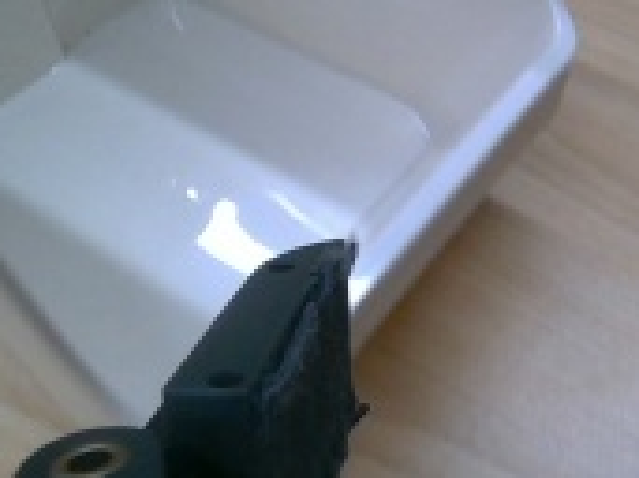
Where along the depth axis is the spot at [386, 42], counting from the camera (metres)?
About 0.241 m
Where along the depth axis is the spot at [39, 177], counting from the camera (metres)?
About 0.250 m
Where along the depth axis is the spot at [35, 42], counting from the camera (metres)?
About 0.266 m
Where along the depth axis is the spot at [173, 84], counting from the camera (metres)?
About 0.269 m
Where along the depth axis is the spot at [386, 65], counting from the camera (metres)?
About 0.249 m
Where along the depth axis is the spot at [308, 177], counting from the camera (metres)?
About 0.241 m
